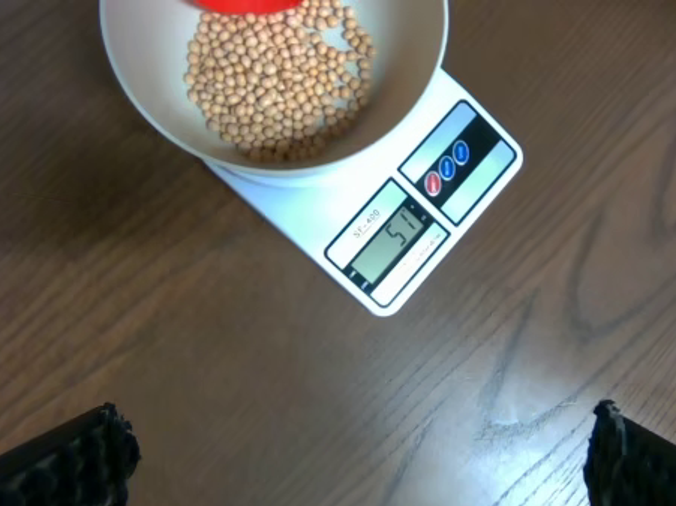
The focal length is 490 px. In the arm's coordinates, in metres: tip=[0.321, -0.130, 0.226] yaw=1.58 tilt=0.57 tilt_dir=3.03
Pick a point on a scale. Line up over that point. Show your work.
Scale: at (379, 219)
Going straight down, the gripper lands at: (334, 358)
Offset right in the image ≈ 0.027 m
Offset up in the image ≈ 0.090 m
Image right, in the arm's axes = (cos(yaw), sin(yaw)) = (cos(1.58), sin(1.58)) = (-0.009, 1.000)
Image up, in the arm's axes = (-sin(yaw), cos(yaw)) = (-1.000, -0.009)
Move = offset right * image right + offset up * image up = 0.027 * (-0.009, 1.000) + 0.090 * (-1.000, -0.009) = (-0.090, 0.026) m
New position = tip + move = (0.321, -0.130) + (-0.090, 0.026) = (0.231, -0.104) m
Length of the move = sqrt((-0.090)^2 + 0.026^2) = 0.094 m
Lined up already (within 0.02 m)? 0.094 >= 0.02, so no
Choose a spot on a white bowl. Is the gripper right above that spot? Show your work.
White bowl: at (149, 27)
Going straight down, the gripper lands at: (334, 358)
Offset right in the image ≈ -0.101 m
Offset up in the image ≈ 0.177 m
Image right, in the arm's axes = (cos(yaw), sin(yaw)) = (cos(1.58), sin(1.58)) = (-0.009, 1.000)
Image up, in the arm's axes = (-sin(yaw), cos(yaw)) = (-1.000, -0.009)
Move = offset right * image right + offset up * image up = -0.101 * (-0.009, 1.000) + 0.177 * (-1.000, -0.009) = (-0.176, -0.103) m
New position = tip + move = (0.321, -0.130) + (-0.176, -0.103) = (0.145, -0.233) m
Length of the move = sqrt((-0.176)^2 + (-0.103)^2) = 0.204 m
Lined up (within 0.02 m)? 0.204 >= 0.02, so no
